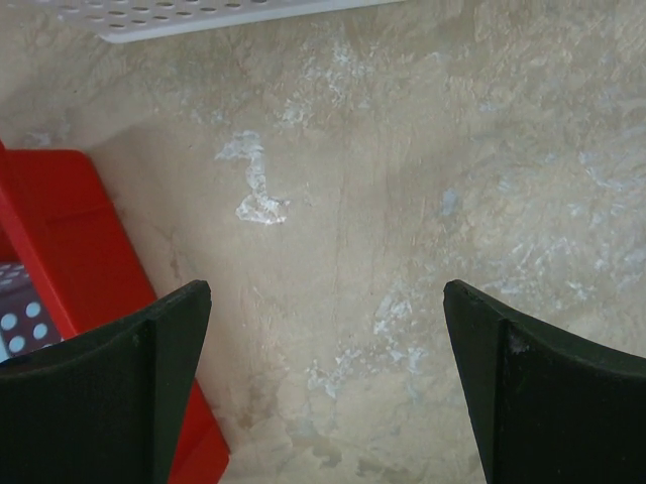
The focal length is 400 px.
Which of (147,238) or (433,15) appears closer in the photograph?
(433,15)

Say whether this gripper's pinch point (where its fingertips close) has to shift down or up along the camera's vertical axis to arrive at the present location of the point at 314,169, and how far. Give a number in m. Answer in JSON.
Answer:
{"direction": "up", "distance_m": 0.061}

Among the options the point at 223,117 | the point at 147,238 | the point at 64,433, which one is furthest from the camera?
the point at 147,238

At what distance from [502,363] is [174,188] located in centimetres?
22.8

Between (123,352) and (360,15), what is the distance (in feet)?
0.63

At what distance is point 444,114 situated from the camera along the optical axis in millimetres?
204

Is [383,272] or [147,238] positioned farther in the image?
[147,238]

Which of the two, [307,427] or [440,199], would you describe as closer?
[440,199]

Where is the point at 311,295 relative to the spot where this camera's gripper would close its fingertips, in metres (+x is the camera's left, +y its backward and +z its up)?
(0.011, -0.107, -0.015)

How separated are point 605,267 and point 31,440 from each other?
0.24 metres

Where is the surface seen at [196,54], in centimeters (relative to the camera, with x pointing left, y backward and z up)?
(7.8, -23.1, 11.3)

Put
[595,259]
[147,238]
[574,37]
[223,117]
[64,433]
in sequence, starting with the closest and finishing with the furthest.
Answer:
[64,433] < [574,37] < [595,259] < [223,117] < [147,238]

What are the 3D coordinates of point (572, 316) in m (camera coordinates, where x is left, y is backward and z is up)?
(-0.134, -0.216, -0.038)

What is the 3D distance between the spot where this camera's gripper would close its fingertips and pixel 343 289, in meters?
0.10

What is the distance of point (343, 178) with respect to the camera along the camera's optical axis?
0.23 meters

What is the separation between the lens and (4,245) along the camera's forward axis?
294mm

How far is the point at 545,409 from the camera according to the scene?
0.08m

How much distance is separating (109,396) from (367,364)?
0.20 metres

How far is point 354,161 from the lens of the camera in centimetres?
22.4

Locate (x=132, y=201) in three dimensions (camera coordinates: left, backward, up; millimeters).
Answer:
(136, -272, 32)

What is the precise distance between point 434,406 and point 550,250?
122mm

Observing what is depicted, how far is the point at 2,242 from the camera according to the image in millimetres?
292

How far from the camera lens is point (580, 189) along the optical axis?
0.648 feet

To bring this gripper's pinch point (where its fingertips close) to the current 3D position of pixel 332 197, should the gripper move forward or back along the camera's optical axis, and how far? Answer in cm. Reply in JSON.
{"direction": "forward", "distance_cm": 8.4}

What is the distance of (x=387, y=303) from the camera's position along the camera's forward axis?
0.800 ft

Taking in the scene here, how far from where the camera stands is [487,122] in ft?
0.66

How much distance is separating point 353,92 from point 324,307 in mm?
130
